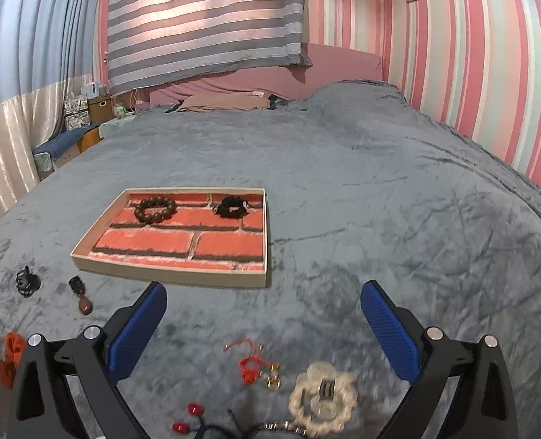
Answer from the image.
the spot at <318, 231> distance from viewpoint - 17.3 in
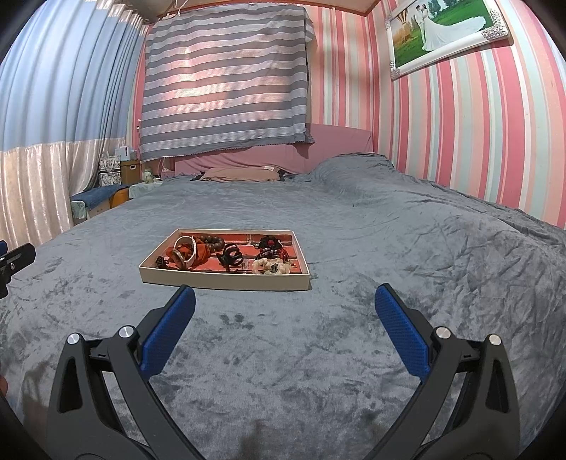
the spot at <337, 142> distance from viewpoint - 79.4 in
